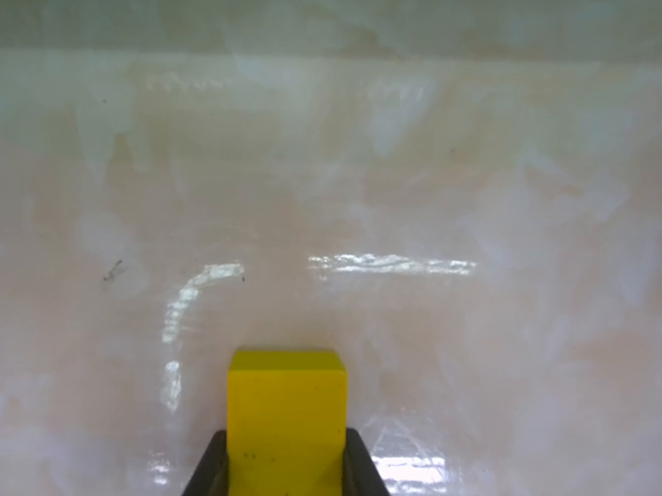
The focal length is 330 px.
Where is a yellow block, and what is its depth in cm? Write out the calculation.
Location: (285, 388)
Endpoints: (228, 455), (341, 456)
Apparent span = sqrt((341 - 228)^2 + (456 - 455)^2) = 113 px
Actual span: about 2.8 cm
Depth = focal length * actual span / apparent span = 330 * 2.8 / 113 = 8.2 cm
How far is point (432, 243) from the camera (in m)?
0.095
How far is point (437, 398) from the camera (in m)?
0.098
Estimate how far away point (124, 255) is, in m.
0.094
